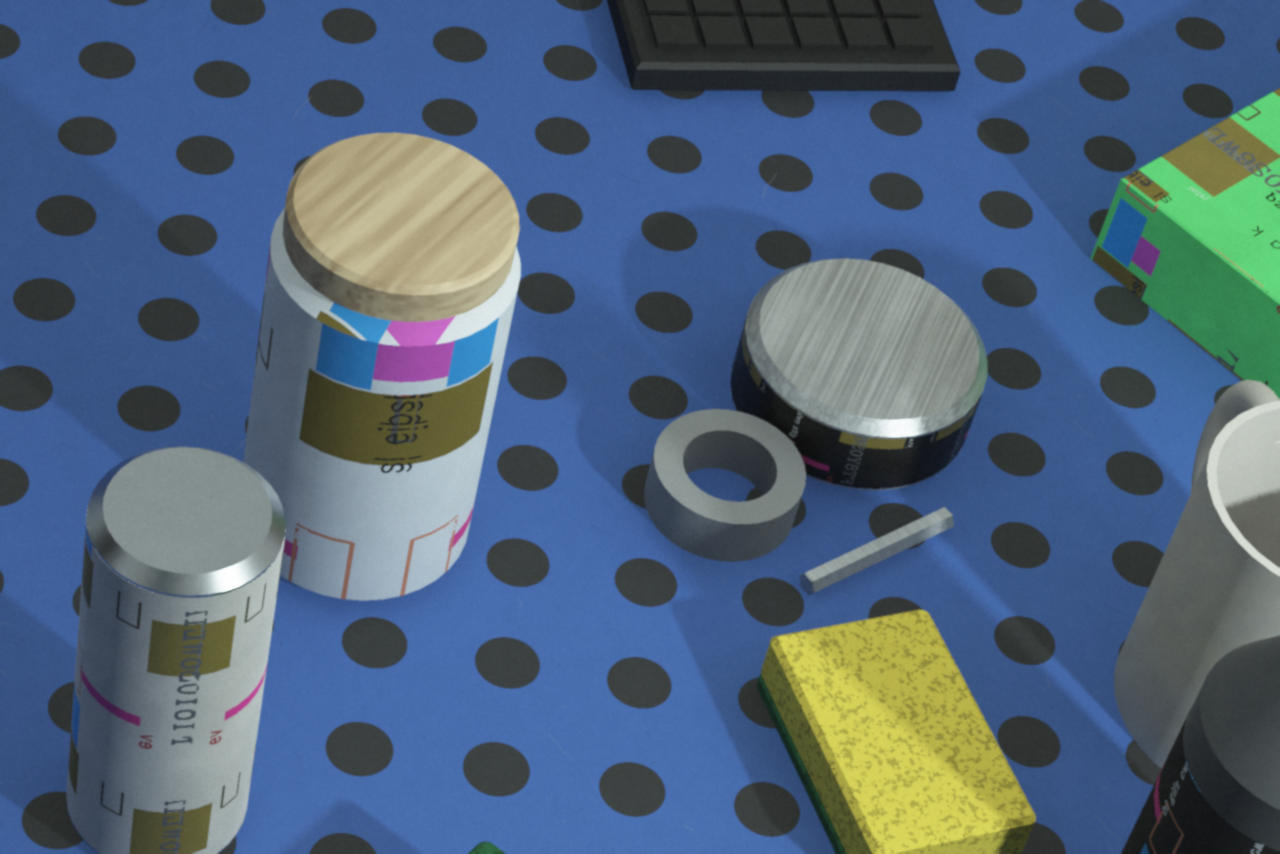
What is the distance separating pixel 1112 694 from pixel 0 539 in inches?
14.28

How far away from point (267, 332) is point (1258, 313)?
37.9cm

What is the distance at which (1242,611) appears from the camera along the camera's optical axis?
3.161 feet

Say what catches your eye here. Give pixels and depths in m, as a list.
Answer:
- jar (381,359): 0.925 m
- can (172,651): 0.850 m

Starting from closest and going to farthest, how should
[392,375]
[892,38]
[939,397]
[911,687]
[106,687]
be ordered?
1. [106,687]
2. [392,375]
3. [911,687]
4. [939,397]
5. [892,38]

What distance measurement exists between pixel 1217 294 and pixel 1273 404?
15.3cm

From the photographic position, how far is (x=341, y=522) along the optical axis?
97.8 centimetres

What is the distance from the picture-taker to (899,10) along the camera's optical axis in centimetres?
124.1

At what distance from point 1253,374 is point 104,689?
47.0cm

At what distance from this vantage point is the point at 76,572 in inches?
39.37

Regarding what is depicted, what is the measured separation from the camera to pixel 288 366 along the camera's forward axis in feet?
3.101

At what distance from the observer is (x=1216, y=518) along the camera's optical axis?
961mm

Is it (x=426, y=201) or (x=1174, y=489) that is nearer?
(x=426, y=201)

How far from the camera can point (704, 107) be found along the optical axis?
1.207 metres

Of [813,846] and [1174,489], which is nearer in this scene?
[813,846]

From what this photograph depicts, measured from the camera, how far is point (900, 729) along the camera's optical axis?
0.981 meters

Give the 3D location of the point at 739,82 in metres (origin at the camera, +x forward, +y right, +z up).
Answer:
(1.212, 0.038, 0.131)

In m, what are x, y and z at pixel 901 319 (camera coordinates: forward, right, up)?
(1.094, 0.090, 0.037)
